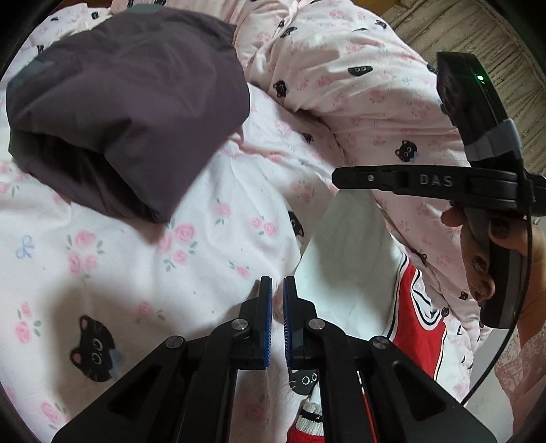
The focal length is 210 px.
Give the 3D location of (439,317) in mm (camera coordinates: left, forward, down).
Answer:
(-287, 254, 152)

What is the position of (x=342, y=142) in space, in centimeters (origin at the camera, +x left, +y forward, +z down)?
(-12.0, 32.9, -15.3)

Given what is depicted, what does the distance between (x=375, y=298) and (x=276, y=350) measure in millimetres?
122

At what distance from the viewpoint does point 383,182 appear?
0.360 ft

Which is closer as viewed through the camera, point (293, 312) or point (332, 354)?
point (332, 354)

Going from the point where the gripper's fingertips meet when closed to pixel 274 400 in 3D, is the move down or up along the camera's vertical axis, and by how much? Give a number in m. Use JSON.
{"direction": "down", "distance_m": 0.065}

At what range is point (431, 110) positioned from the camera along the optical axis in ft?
0.543

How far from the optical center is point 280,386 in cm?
10.0

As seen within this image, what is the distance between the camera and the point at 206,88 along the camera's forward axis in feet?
0.328

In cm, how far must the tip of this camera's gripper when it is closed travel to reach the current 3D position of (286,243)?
3.4

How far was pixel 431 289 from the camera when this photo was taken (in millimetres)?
288

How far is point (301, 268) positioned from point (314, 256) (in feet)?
0.062

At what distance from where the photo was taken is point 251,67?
0.889ft

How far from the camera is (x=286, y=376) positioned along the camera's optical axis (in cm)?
10.6

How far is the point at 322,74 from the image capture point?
215mm

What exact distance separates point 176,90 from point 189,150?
36mm

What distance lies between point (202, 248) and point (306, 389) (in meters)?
0.113

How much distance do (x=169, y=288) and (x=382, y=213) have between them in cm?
30.5

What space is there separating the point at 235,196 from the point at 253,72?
272mm

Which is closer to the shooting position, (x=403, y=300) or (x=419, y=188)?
(x=419, y=188)

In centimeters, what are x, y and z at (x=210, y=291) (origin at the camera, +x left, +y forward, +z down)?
(3.3, 10.2, 3.2)

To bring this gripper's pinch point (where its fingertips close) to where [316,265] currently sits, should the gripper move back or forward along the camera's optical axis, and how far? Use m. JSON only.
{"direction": "forward", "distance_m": 0.032}

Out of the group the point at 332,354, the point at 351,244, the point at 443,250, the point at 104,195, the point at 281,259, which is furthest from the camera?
the point at 443,250

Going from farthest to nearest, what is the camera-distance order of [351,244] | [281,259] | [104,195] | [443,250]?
1. [443,250]
2. [351,244]
3. [281,259]
4. [104,195]

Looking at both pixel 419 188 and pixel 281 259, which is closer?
pixel 419 188

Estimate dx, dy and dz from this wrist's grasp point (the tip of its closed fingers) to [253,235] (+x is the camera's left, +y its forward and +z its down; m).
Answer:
(0.013, 0.007, -0.031)

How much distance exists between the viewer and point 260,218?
5.92 inches
